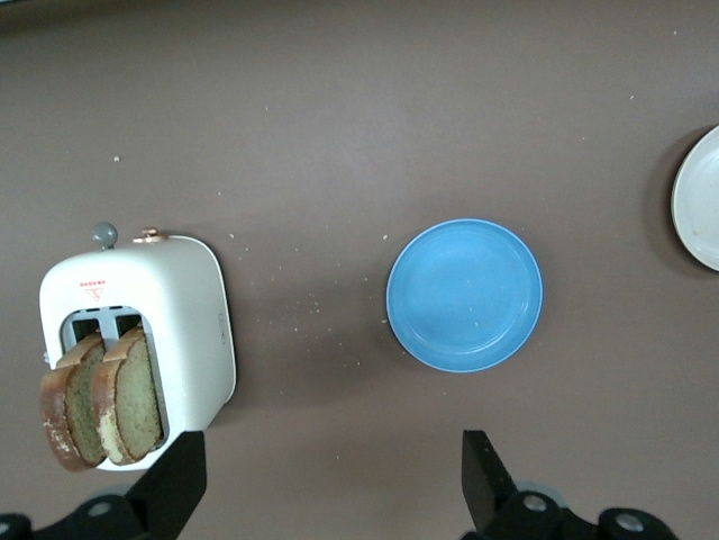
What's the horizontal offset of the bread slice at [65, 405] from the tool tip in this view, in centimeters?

Left 23.5 cm

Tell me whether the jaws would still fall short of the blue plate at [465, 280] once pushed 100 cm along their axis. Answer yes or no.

No

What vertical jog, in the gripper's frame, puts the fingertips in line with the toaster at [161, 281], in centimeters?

Up 3.4 cm

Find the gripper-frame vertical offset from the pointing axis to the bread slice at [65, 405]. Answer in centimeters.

Down 6.2 cm

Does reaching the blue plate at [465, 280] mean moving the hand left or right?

Right

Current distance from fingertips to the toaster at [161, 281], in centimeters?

30.9 cm

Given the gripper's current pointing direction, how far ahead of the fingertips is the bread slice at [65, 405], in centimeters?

18.6 cm

